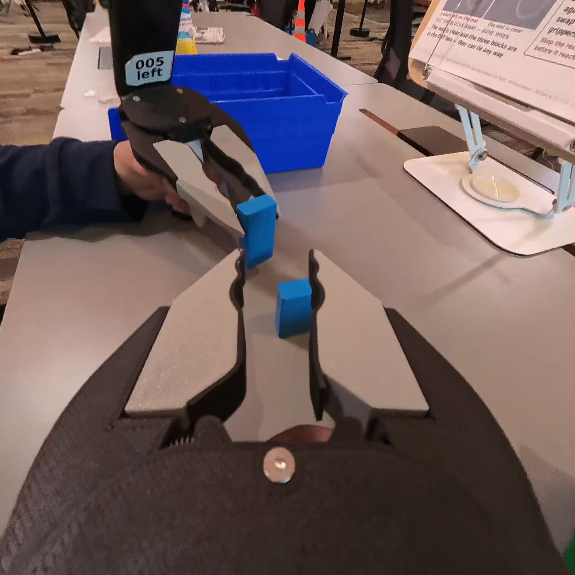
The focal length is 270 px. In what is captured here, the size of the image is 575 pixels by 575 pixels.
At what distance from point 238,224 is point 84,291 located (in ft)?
0.556

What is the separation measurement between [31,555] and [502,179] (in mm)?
566

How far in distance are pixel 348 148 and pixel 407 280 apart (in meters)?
0.294

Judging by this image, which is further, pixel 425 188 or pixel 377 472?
pixel 425 188

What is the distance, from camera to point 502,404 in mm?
217

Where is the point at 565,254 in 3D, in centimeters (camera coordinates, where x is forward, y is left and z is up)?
(33.1, -32.5, 4.0)

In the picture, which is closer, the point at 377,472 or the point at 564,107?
the point at 377,472

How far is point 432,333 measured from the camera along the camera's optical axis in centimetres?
25.1

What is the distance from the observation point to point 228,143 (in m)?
0.231

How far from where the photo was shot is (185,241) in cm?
30.0

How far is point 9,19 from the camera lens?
13.992 ft

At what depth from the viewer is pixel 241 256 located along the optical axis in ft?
0.405

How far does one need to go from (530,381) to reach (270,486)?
272 mm

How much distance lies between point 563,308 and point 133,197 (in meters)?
0.466

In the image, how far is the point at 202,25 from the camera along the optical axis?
1087 mm

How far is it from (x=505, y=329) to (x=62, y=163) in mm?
458

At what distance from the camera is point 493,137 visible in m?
2.370

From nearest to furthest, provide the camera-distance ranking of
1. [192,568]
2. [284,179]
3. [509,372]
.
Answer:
[192,568]
[509,372]
[284,179]

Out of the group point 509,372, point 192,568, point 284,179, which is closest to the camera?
point 192,568

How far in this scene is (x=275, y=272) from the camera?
0.282 metres

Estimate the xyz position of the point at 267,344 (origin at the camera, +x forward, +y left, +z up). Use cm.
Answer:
(23.2, 1.8, -4.7)

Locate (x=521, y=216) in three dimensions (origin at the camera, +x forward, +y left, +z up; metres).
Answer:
(0.367, -0.307, 0.096)

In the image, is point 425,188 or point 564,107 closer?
point 564,107
